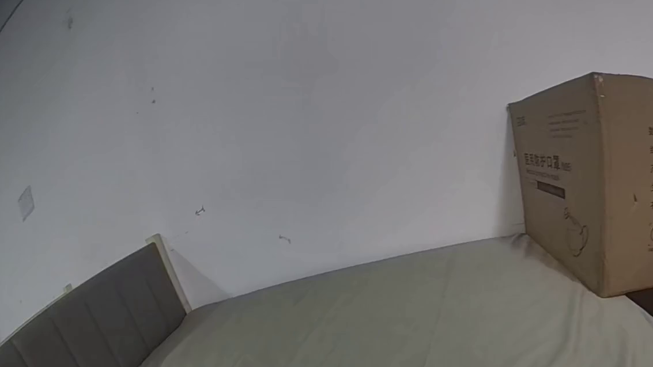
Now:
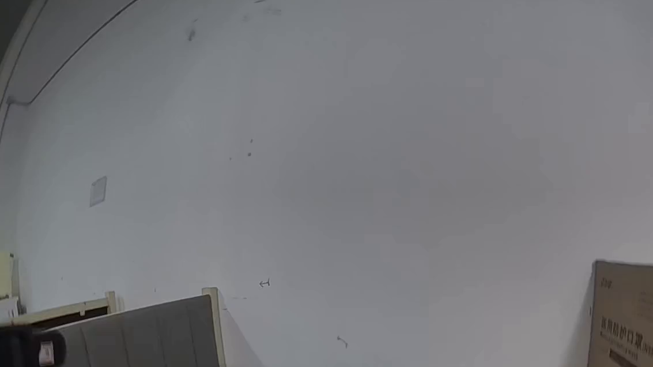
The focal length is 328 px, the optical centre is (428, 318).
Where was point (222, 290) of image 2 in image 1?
[164, 233]
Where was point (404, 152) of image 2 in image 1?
[298, 48]
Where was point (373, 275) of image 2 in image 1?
[296, 168]
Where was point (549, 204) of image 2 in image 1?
[450, 60]
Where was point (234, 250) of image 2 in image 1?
[164, 193]
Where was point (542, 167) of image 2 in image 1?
[436, 28]
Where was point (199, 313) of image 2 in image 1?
[149, 263]
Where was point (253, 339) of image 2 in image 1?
[204, 268]
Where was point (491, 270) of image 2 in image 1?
[406, 133]
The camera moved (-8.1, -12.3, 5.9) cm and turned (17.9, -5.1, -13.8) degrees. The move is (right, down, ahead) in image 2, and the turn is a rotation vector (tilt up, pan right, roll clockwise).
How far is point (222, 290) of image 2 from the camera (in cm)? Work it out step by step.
In image 1: (164, 233)
Lens distortion: too large to triangulate
Depth by eye ≈ 123.6 cm
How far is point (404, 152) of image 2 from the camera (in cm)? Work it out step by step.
In image 1: (298, 48)
Lens distortion: too large to triangulate
Depth by eye ≈ 106.7 cm
